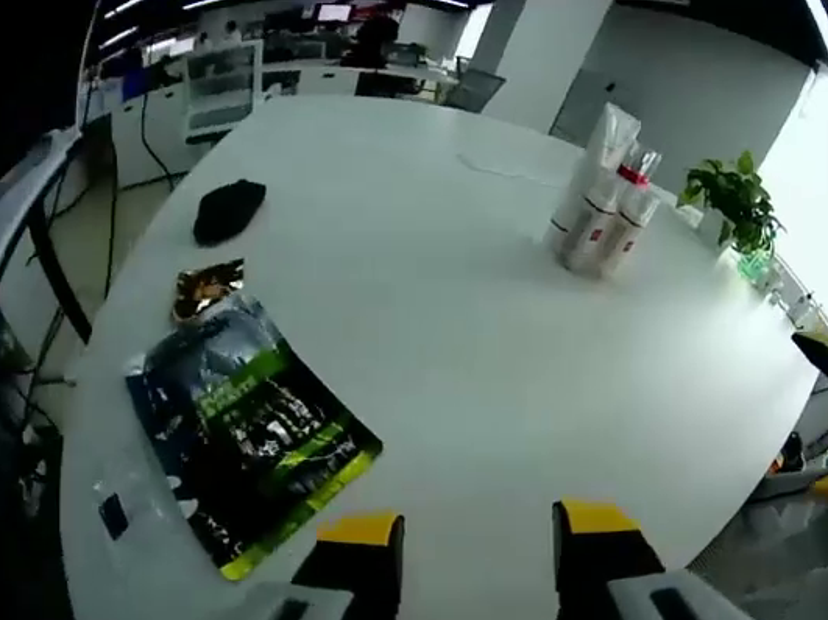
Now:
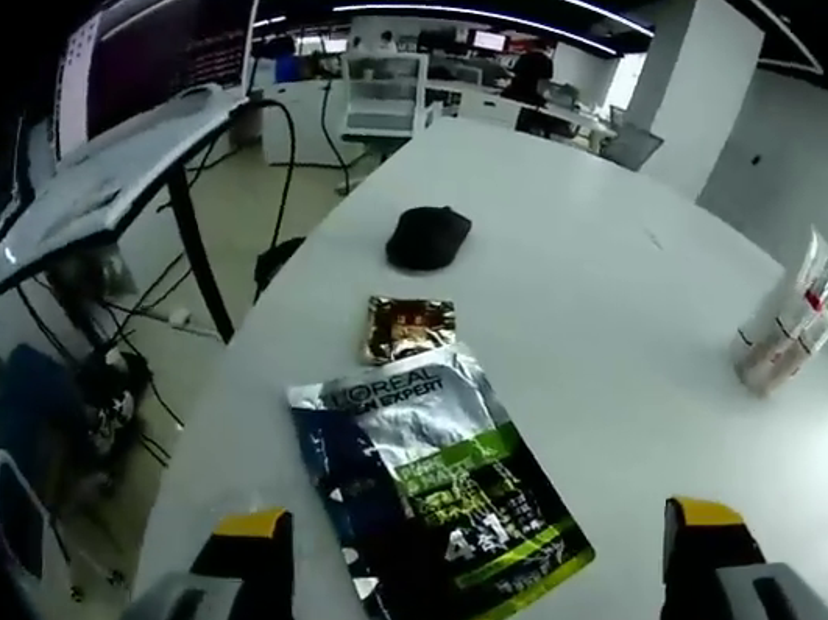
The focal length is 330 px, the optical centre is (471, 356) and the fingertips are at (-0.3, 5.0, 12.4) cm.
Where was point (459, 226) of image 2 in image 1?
[254, 193]
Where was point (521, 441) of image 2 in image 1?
[294, 355]
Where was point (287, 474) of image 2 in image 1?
[129, 431]
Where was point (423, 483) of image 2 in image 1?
[218, 407]
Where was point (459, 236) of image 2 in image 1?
[254, 202]
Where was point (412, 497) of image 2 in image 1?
[210, 420]
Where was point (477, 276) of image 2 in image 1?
[273, 232]
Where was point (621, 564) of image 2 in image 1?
[415, 456]
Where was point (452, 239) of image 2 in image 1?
[249, 206]
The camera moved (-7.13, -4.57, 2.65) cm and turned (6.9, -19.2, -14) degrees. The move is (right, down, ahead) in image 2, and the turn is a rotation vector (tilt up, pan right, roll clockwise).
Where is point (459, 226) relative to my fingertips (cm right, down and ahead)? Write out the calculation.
Match in image 1: (254, 193)
Lens distortion: too large to triangulate
Depth ≈ 30.1 cm
Right of the camera ≈ -1.2 cm
Down from the camera ≈ -12.6 cm
From the fingertips = (right, down, depth) − fingertips = (-1.2, -12.6, 30.1) − (-0.3, 5.0, 12.4) = (-0.9, -17.6, 17.7) cm
Would the fingertips close on that exact spot? no
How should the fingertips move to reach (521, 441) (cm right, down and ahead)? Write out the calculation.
Match in image 1: (294, 355)
Lens distortion: too large to triangulate
Depth ≈ 18.6 cm
Right of the camera = (x − centre x) × depth ÷ focal length = (521 − 471) × 18.6 ÷ 330 = 2.8 cm
Down from the camera = (y − centre y) × depth ÷ focal length = (441 − 356) × 18.6 ÷ 330 = 4.8 cm
From the fingertips = (right, down, depth) − fingertips = (2.8, 4.8, 18.6) − (-0.3, 5.0, 12.4) = (3.1, -0.2, 6.2) cm
Would the fingertips close on that exact spot? no
